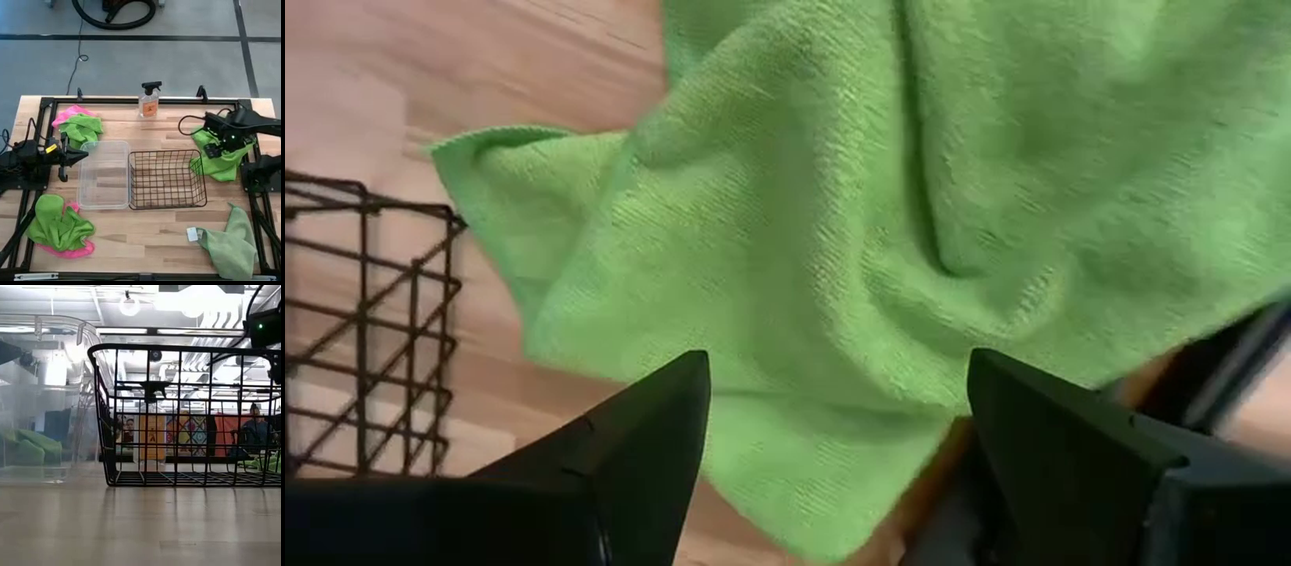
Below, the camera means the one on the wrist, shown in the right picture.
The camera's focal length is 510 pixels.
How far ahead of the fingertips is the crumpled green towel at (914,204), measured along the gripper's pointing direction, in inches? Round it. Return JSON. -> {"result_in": 2}
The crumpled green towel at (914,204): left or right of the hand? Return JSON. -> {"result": "right"}
